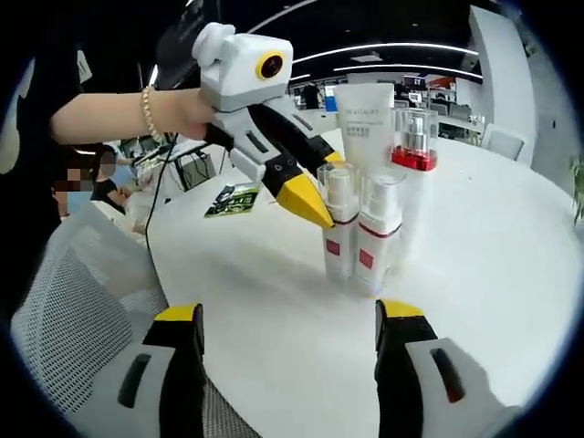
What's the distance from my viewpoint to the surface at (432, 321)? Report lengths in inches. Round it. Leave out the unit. 5
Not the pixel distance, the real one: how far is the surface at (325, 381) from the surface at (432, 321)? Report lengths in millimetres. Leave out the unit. 113
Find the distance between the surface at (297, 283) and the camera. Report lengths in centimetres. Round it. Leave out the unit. 21
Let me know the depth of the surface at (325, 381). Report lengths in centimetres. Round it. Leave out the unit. 11
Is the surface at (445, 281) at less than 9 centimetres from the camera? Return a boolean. False
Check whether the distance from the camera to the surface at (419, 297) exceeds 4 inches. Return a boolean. True
